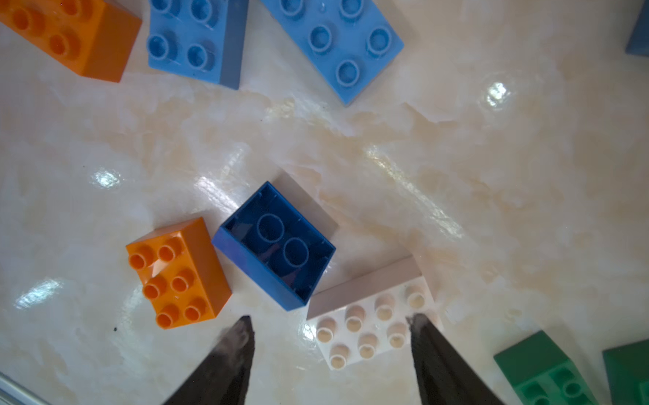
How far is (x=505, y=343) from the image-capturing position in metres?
0.147

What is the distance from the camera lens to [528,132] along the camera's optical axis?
11.8 centimetres

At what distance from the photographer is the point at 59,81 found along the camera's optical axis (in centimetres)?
12.6

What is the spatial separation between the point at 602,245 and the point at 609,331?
5.1 centimetres

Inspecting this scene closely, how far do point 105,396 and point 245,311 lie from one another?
124 mm

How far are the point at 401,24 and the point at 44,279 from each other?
24.5 cm

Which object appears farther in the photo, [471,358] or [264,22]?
[471,358]

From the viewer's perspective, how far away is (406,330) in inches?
4.91

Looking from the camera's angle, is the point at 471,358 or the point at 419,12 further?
the point at 471,358

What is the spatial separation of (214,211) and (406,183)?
105 mm

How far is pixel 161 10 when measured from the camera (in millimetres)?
95

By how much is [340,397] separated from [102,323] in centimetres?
15.9

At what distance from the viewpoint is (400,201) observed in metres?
0.130

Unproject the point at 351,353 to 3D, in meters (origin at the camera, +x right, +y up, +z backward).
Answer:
(0.015, -0.073, -0.132)

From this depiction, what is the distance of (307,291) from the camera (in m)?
0.112

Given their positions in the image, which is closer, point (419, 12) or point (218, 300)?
point (419, 12)

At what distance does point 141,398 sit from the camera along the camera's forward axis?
6.88 inches

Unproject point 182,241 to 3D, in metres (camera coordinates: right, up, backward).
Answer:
(-0.071, -0.018, -0.125)

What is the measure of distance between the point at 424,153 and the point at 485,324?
101 mm

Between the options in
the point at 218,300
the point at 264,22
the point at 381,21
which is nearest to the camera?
the point at 381,21

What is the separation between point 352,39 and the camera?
0.096 meters

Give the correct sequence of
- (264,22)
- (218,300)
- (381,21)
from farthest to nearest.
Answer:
(218,300) → (264,22) → (381,21)

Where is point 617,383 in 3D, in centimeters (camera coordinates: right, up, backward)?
(16.6, -9.6, -14.1)
